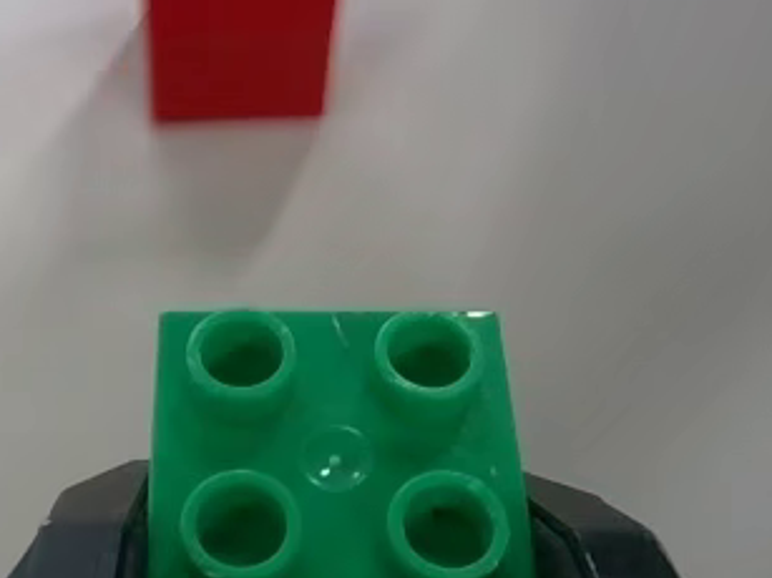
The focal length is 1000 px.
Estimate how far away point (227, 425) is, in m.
0.09
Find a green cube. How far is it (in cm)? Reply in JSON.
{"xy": [340, 556], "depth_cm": 8.0}
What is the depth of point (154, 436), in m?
0.09
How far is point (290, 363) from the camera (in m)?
0.08
